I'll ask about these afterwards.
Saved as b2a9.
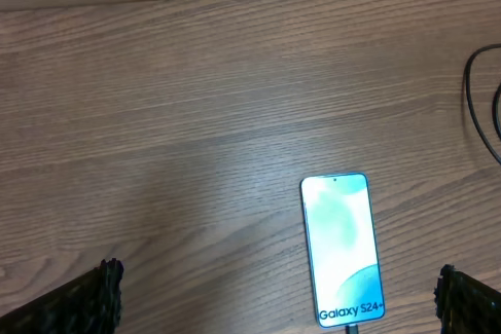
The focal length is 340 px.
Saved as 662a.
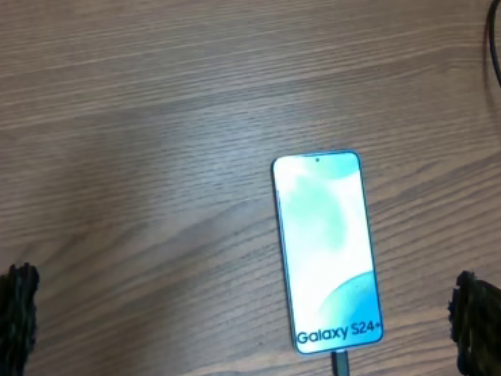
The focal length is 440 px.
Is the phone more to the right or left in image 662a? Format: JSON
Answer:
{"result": "right"}
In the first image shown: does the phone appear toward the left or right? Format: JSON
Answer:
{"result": "right"}
